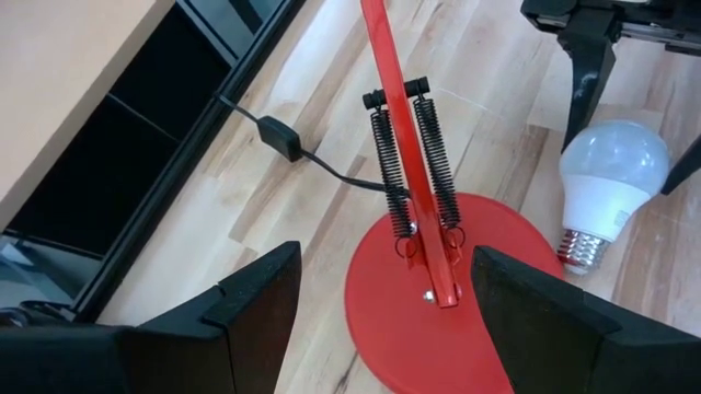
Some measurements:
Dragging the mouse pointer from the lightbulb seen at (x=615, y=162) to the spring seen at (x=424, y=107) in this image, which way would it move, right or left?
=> Left.
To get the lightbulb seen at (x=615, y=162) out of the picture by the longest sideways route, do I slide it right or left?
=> Left.
